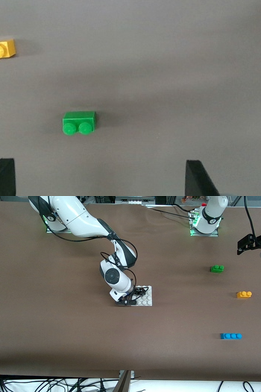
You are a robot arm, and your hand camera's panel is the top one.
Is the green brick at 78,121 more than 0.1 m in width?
no

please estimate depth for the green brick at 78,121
about 57.7 cm

